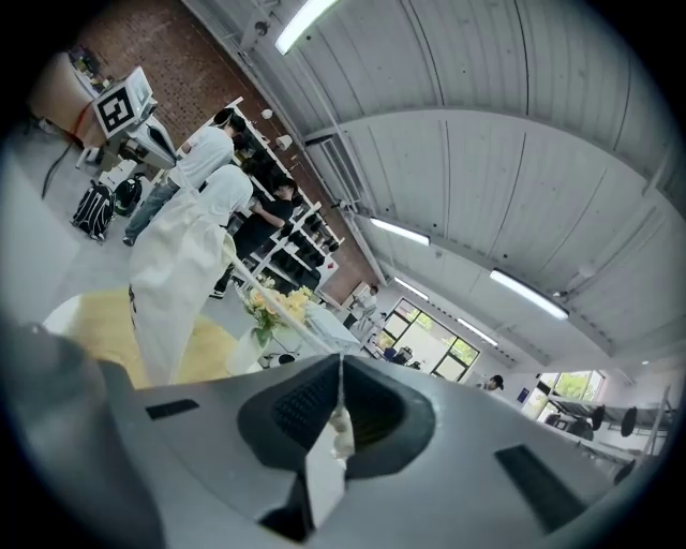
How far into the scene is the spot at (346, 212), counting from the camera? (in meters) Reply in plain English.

The range from the camera to the spot at (346, 212) is 3.64 m.

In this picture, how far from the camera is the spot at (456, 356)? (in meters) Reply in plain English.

Seen from the camera, the spot at (456, 356) lies at a depth of 3.93 m.

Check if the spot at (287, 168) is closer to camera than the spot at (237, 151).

nope

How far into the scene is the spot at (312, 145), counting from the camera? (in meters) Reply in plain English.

From the look of it, the spot at (312, 145) is 2.27 m from the camera.

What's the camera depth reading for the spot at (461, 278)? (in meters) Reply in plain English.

The distance from the camera to the spot at (461, 278) is 2.92 m.

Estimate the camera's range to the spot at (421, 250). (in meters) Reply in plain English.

The spot at (421, 250) sits 3.28 m from the camera.

